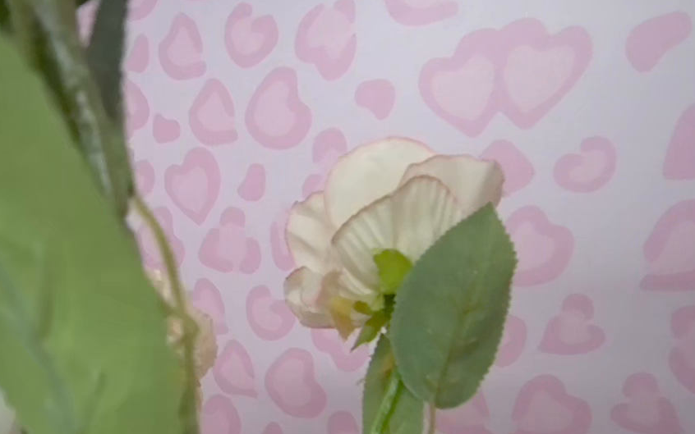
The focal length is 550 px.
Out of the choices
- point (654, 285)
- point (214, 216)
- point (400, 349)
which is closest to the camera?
point (400, 349)

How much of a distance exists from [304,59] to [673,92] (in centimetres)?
28.4

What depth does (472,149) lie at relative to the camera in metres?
0.523

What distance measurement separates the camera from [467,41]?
0.522 metres

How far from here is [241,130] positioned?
23.13 inches

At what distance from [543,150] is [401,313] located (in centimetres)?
35.3

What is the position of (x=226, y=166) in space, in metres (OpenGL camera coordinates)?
(-0.132, 0.051, -0.595)

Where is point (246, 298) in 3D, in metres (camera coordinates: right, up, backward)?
(-0.111, -0.083, -0.594)

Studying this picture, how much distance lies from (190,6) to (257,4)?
79 mm

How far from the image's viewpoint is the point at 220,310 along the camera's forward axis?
23.81 inches

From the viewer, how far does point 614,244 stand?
49.3cm

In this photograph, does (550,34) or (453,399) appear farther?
(550,34)

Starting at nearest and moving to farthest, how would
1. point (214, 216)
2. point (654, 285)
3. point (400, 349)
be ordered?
1. point (400, 349)
2. point (654, 285)
3. point (214, 216)

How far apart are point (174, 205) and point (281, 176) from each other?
0.136m

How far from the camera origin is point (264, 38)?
1.886ft

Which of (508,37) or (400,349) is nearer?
(400,349)

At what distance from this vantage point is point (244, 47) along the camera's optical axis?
582mm

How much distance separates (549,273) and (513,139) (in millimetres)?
107

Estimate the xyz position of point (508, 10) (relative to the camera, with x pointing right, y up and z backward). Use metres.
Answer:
(0.115, 0.146, -0.512)

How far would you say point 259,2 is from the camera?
1.889 ft

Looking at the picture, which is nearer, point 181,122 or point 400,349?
point 400,349

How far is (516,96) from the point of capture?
512mm

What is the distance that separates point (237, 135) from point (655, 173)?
352 millimetres
